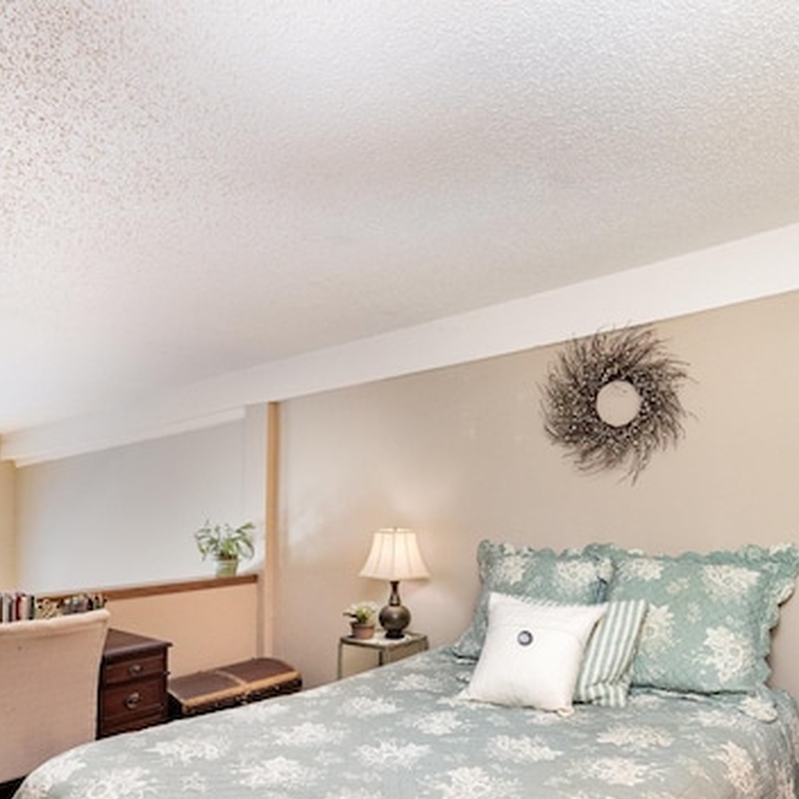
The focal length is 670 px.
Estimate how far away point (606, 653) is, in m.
2.350
